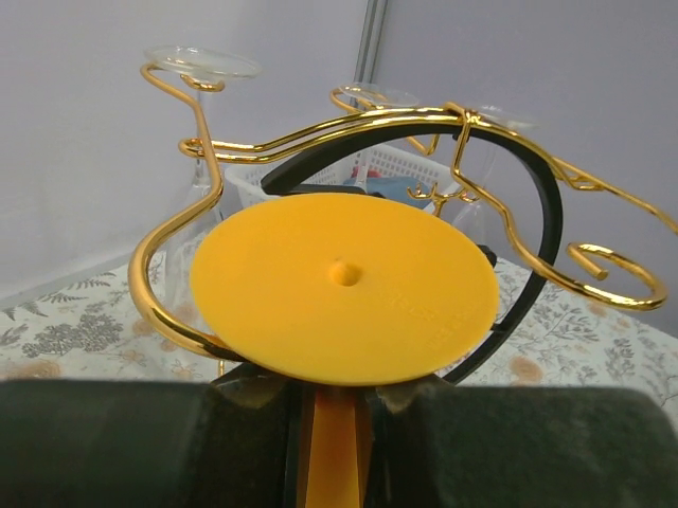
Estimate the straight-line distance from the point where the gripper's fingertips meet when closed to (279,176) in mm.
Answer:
82

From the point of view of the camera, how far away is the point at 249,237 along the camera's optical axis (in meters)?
0.106

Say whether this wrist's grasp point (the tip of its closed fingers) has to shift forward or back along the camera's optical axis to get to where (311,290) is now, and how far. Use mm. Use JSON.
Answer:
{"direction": "back", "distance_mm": 57}

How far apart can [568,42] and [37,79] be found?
2.236 feet

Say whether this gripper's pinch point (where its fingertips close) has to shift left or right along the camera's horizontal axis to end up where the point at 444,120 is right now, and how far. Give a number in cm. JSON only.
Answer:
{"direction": "right", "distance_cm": 5.6}

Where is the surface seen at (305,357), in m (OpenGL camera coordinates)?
(-0.007, -0.018, -0.078)

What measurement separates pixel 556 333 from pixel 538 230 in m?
0.224

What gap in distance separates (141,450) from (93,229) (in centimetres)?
55.5

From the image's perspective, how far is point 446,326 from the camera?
85mm

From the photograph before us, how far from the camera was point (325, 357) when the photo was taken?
78mm

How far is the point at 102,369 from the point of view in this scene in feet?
1.259

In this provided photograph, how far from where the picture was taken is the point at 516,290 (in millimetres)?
628

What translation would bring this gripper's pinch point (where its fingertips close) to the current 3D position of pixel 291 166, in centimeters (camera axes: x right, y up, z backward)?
(-2.0, 6.3, -4.9)

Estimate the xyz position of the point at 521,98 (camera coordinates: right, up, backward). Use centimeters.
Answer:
(29.5, 26.2, -66.7)

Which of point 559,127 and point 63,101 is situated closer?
point 63,101

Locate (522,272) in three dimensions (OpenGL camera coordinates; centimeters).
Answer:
(30.0, -2.2, -67.9)

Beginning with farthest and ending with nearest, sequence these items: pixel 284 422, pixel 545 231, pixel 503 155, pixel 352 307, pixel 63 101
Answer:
pixel 503 155, pixel 63 101, pixel 545 231, pixel 352 307, pixel 284 422

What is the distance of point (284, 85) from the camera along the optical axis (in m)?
0.652

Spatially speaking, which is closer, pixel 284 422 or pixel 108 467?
pixel 108 467

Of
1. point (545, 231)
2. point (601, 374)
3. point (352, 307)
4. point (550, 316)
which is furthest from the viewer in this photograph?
point (550, 316)

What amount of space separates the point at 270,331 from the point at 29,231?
488 mm

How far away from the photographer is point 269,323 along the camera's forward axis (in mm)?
83

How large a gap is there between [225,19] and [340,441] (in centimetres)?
56.8

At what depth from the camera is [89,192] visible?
47.7 cm

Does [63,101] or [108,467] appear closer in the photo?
[108,467]

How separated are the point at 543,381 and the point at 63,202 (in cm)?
58.4

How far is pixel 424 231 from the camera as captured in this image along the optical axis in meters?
0.114
